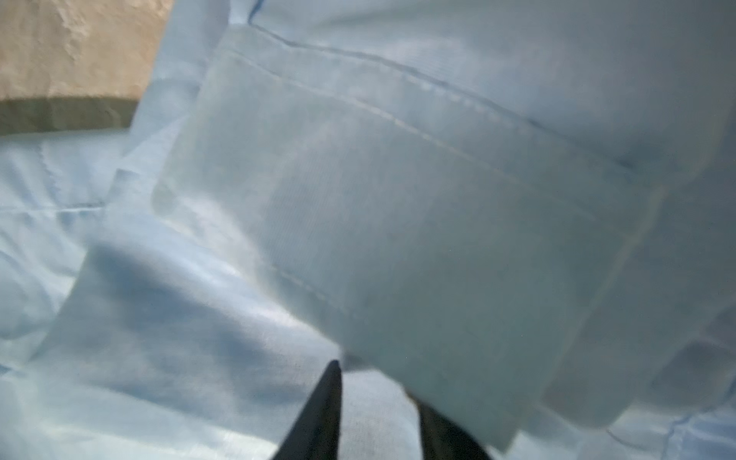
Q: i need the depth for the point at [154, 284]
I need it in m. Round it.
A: 0.09
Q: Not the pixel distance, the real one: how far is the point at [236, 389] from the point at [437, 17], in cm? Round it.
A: 14
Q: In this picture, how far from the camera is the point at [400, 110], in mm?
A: 76
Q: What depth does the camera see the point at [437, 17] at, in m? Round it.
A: 0.07
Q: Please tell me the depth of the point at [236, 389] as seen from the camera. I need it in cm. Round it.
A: 10
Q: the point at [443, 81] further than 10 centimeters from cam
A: Nope.
